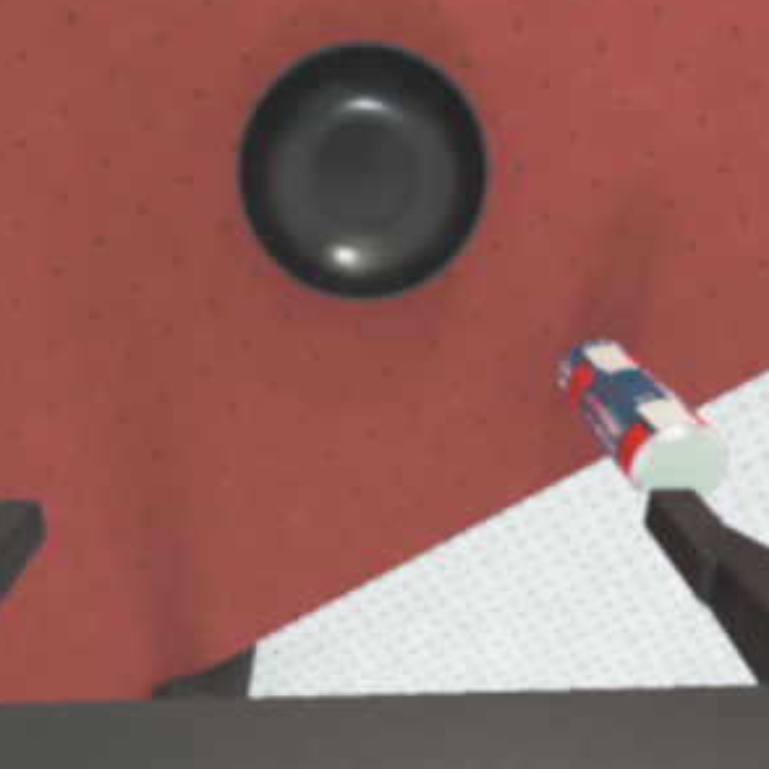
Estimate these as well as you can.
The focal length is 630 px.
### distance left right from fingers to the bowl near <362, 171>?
1.2 centimeters right

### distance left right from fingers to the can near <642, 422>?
16.2 centimeters right

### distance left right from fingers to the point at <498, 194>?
10.1 centimeters right

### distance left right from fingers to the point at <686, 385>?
25.2 centimeters right

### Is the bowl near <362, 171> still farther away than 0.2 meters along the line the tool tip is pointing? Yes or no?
Yes

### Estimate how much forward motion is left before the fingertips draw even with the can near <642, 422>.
21.2 centimeters

